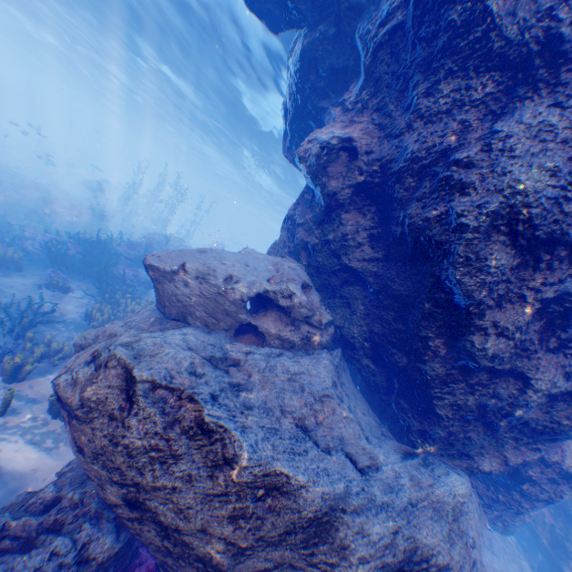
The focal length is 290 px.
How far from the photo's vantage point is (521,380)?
430 cm

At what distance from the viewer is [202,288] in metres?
5.99

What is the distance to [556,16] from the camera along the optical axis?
10.9 feet

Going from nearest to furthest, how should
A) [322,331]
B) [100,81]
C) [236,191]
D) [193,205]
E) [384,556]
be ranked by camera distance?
[384,556]
[322,331]
[100,81]
[236,191]
[193,205]

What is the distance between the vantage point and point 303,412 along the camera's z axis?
465cm

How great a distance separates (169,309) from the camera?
19.8ft

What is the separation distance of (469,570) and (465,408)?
7.54 feet

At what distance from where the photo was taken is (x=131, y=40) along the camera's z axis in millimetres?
18269

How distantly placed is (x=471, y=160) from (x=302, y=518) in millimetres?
4899

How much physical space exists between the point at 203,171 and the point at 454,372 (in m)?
51.2

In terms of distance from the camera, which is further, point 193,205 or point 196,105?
point 193,205

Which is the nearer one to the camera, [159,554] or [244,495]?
[244,495]

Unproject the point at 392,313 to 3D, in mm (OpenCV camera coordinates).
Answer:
(1927, 505, 5308)

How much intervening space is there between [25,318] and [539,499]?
44.1ft

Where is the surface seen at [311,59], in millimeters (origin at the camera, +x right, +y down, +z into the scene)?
(557, -4868, 6289)

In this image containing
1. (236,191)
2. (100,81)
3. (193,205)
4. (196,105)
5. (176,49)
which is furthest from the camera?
(193,205)

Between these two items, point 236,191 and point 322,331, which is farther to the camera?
point 236,191

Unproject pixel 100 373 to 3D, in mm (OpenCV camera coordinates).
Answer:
(-2477, 1175, 3875)

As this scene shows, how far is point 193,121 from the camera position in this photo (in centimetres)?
2653

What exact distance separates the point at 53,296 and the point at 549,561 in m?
18.0

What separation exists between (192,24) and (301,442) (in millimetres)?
17424

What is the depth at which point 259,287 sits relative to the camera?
5.97 meters

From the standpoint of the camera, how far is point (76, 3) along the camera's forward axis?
17770mm
